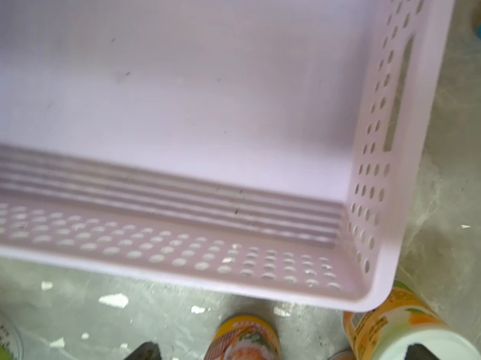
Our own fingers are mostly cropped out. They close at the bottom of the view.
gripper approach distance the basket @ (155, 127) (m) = 0.166
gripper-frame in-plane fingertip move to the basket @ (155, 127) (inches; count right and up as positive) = (-4.2, 1.8)
